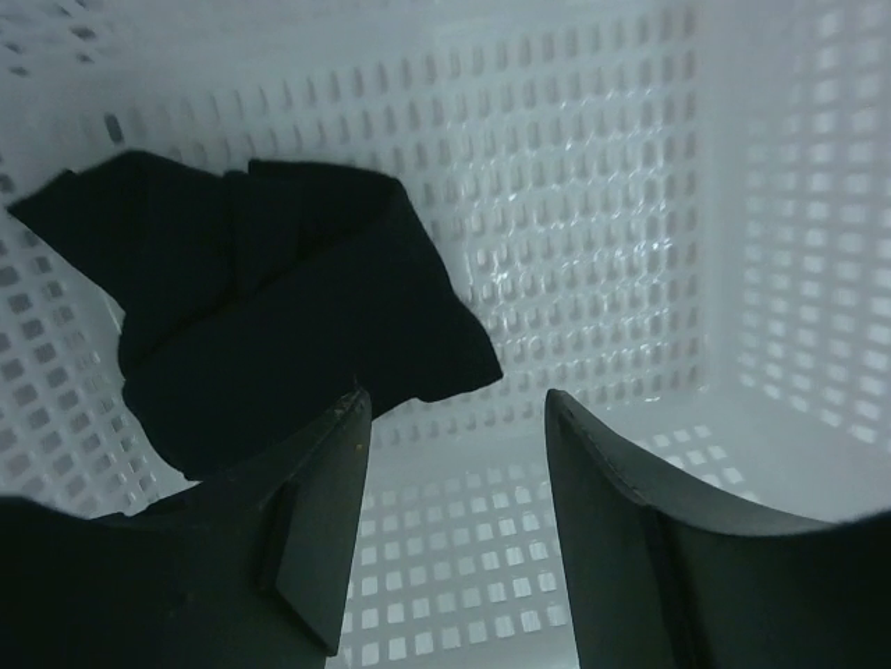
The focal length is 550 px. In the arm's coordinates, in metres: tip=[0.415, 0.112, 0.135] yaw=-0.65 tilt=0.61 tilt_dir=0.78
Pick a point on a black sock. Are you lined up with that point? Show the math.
Black sock: pixel (266, 321)
Spot straight below the gripper: (437, 319)
Gap right in the image ~ -0.074 m
Gap up in the image ~ 0.003 m
Image right, in the arm's axes = (cos(yaw), sin(yaw)) = (cos(-0.65), sin(-0.65)) = (0.796, -0.605)
Image up, in the arm's axes = (-sin(yaw), cos(yaw)) = (0.605, 0.796)
Move = gap right * image right + gap up * image up = -0.074 * (0.796, -0.605) + 0.003 * (0.605, 0.796) = (-0.057, 0.047) m
New position = tip + move = (0.415, 0.112) + (-0.057, 0.047) = (0.358, 0.159) m
Distance to move = sqrt((-0.057)**2 + 0.047**2) = 0.074 m
Lined up (within 0.02 m)? 0.074 >= 0.02, so no
